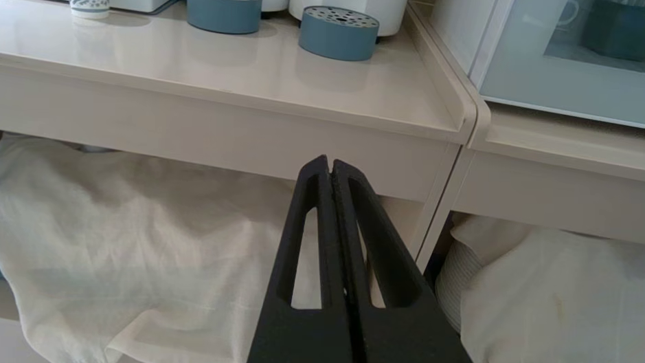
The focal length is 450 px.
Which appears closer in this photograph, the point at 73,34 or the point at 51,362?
the point at 73,34

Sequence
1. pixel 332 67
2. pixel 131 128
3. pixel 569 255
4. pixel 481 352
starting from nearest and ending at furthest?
1. pixel 131 128
2. pixel 332 67
3. pixel 569 255
4. pixel 481 352

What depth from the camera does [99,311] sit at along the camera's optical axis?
2.610 feet

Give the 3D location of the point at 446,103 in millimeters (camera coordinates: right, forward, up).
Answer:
(154, 577, 98)

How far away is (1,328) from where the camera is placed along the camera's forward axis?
0.76m

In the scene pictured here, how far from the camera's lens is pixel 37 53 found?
19.77 inches

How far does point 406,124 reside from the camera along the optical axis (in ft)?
1.71

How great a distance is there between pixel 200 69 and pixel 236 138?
3.96 inches

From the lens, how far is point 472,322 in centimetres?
80.7

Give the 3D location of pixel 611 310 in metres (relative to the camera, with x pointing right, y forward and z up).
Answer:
(0.488, 0.785, -0.218)

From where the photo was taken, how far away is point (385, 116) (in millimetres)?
523

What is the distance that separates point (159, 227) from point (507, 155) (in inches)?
21.85

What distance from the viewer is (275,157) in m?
0.55

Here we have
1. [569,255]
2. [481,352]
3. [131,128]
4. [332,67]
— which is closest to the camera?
[131,128]

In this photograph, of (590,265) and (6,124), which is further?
(590,265)

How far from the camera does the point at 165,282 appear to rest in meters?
0.79

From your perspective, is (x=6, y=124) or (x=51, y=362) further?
(x=51, y=362)

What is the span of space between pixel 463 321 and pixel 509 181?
349 mm

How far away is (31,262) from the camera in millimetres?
768

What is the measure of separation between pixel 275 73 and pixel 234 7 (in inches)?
6.86

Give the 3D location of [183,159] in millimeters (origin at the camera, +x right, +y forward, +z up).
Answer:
(-177, 564, 29)

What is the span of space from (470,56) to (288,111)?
27.5 cm

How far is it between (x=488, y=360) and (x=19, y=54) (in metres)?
0.87
